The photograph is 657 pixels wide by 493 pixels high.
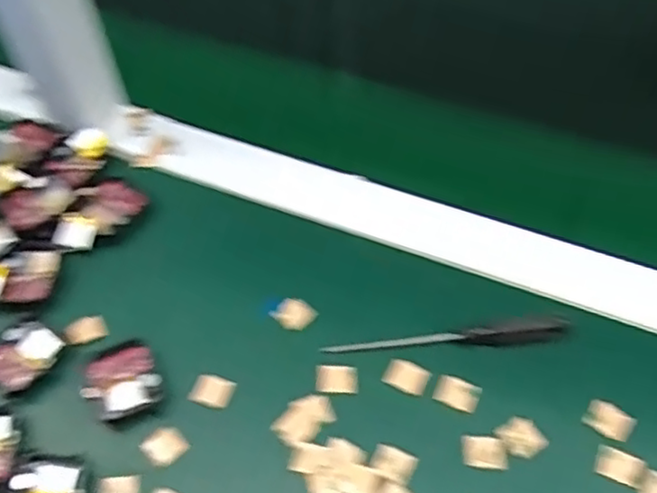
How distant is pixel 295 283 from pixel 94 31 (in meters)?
0.210

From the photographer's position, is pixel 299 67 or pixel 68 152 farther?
pixel 299 67

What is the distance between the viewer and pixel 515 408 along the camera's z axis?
0.359m

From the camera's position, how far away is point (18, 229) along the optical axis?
0.404 meters

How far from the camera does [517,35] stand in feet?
2.984

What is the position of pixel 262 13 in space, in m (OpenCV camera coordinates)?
(-0.084, -0.297, 0.849)

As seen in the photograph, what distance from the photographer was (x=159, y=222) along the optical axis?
425mm

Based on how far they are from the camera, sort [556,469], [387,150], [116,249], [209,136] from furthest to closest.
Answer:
[387,150]
[209,136]
[116,249]
[556,469]

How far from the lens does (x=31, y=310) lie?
1.283 feet

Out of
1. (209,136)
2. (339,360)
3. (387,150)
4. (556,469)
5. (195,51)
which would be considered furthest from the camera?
(387,150)

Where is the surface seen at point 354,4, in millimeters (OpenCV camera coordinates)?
(34, -316, 874)

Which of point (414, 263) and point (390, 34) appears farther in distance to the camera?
point (390, 34)

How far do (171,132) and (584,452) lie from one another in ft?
1.093

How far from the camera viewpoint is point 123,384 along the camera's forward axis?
1.180ft

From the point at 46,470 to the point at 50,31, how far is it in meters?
0.260

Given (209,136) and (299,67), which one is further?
(299,67)

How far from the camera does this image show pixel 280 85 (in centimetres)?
90.4

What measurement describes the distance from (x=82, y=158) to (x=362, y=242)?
198 millimetres

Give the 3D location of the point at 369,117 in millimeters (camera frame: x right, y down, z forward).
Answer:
(57, -183, 951)

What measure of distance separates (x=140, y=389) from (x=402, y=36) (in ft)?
2.243

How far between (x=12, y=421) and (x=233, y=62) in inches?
24.19

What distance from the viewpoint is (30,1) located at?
390mm

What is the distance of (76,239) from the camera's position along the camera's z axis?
410mm
